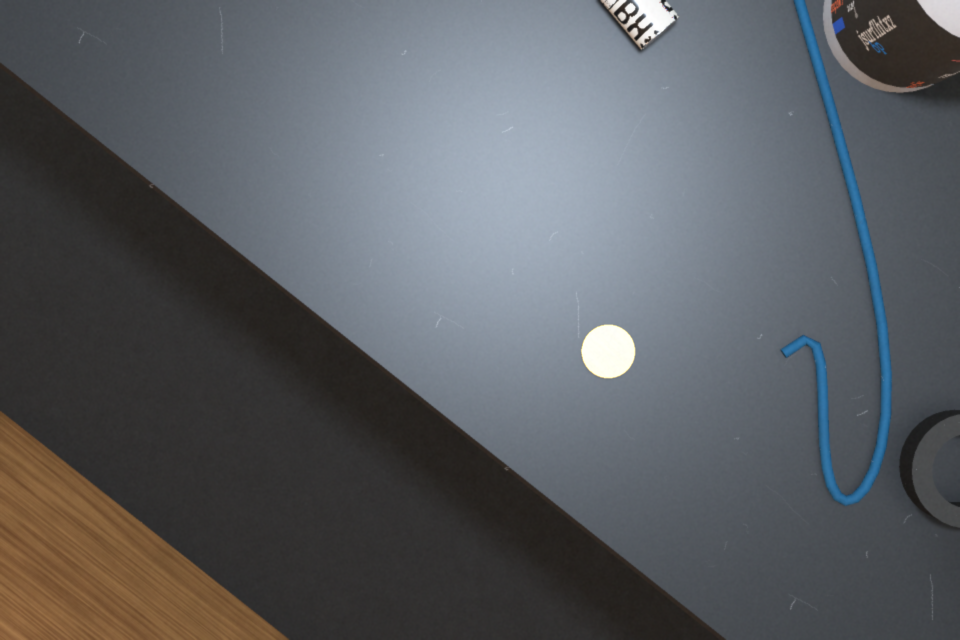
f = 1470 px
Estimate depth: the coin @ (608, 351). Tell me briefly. 64.0 cm from the camera.
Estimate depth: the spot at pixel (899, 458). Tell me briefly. 64.3 cm from the camera.
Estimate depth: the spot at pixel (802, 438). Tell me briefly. 64.3 cm from the camera.
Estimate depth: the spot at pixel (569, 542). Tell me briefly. 136.1 cm from the camera.
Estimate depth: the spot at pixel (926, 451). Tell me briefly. 62.4 cm from the camera.
